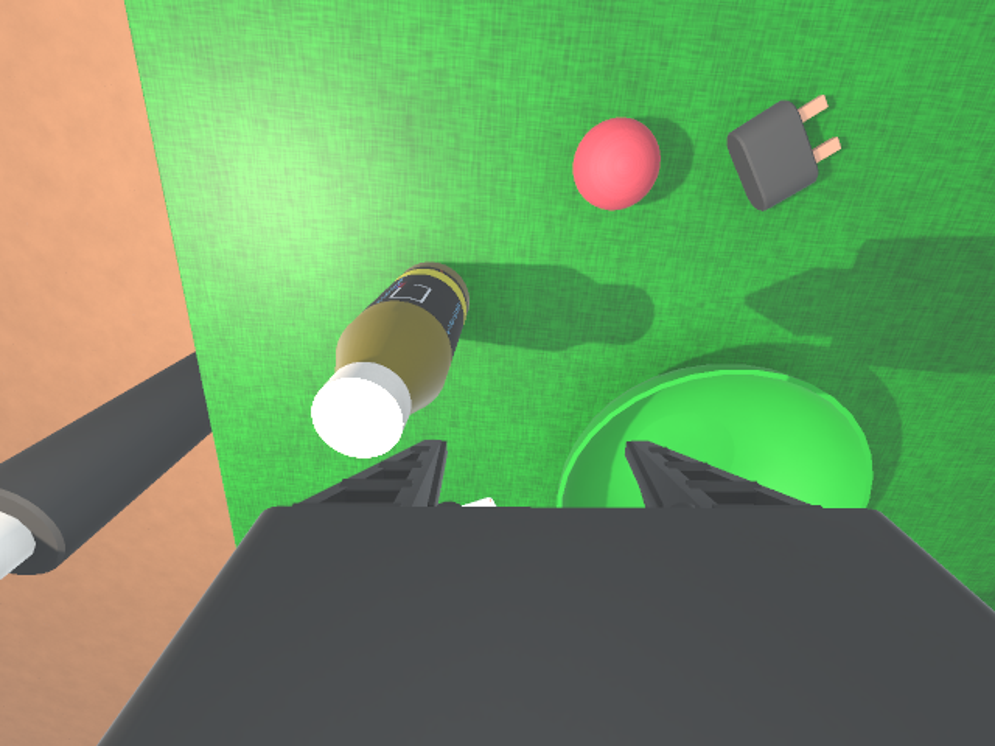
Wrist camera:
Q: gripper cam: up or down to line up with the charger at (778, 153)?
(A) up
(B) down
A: A
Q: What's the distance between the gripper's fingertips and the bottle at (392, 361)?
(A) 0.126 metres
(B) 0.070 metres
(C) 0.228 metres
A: B
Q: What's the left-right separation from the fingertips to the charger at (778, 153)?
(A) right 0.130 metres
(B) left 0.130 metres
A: A
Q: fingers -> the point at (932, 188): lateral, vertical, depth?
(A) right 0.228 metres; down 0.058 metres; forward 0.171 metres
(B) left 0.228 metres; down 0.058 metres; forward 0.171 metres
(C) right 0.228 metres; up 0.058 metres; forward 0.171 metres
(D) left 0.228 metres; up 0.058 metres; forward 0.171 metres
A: C
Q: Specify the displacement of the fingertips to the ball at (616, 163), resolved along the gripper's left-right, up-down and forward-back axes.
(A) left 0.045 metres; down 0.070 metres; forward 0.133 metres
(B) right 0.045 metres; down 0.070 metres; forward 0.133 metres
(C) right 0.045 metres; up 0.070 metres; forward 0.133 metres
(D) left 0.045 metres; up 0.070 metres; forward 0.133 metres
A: C
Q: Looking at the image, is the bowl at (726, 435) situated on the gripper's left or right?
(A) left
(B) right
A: B
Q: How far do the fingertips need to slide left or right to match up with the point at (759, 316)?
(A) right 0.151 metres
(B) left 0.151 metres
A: A
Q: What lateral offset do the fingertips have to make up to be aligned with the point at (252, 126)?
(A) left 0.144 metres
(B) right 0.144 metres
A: A
